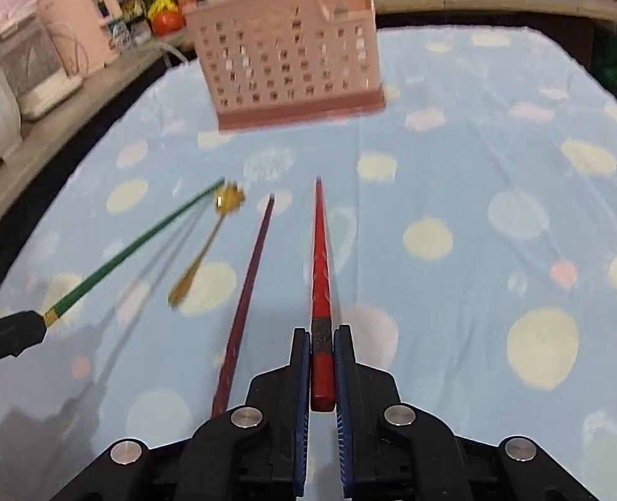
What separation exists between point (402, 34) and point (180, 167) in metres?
0.411

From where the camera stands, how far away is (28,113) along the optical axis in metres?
0.604

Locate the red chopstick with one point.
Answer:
(321, 250)

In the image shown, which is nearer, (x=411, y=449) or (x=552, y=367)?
(x=411, y=449)

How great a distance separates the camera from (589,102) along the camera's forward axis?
1.070 feet

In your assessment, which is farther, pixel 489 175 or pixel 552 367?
pixel 489 175

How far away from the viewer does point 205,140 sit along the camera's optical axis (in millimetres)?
407

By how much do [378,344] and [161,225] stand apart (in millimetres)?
216

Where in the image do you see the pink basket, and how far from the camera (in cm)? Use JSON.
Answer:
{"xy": [283, 68], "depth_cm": 35.8}

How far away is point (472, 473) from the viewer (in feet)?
0.198

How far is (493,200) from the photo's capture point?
26.1cm

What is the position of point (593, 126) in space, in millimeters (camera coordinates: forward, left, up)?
(296, -281, 122)

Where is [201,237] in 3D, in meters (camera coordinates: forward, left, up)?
(0.306, 0.086, 0.010)

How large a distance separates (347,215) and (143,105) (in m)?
0.444

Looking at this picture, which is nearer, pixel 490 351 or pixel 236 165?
pixel 490 351

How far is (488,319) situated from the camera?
0.669 feet

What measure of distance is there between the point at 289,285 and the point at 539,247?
0.169 meters

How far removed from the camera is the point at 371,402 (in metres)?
0.081

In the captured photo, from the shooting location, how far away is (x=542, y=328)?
19.0 centimetres
